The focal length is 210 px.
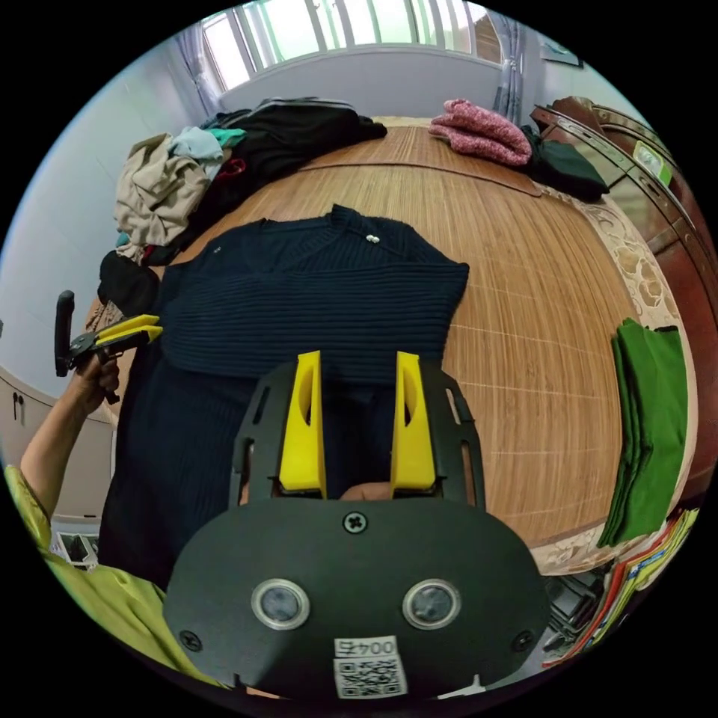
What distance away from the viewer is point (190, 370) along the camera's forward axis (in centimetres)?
21.8

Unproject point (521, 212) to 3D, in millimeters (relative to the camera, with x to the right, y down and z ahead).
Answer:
(340, -320, 286)

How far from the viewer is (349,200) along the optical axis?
328mm

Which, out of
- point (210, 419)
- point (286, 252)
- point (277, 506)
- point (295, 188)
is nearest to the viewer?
point (277, 506)

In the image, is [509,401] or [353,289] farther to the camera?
[353,289]

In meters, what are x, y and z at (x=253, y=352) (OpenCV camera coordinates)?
(-0.117, -0.013, 0.213)

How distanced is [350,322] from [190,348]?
225mm

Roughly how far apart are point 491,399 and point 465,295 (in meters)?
0.13

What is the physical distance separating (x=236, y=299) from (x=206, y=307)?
0.06 meters

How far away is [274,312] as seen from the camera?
229 mm

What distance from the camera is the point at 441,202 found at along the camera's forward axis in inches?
11.91

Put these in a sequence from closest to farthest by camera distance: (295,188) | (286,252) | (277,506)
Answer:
1. (277,506)
2. (286,252)
3. (295,188)

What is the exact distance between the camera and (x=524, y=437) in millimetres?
169

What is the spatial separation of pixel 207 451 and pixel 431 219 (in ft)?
1.52

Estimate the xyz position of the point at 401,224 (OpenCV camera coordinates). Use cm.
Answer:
(6.2, -21.1, 27.1)

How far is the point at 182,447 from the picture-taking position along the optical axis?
0.20 metres

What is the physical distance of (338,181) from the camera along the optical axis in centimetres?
36.5

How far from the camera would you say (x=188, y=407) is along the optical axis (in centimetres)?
21.5

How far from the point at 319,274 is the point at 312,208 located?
209 millimetres

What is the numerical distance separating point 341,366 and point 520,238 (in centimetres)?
37.8

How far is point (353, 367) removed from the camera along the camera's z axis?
0.19 metres

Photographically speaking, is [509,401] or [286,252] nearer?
[509,401]

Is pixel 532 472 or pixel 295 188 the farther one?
pixel 295 188
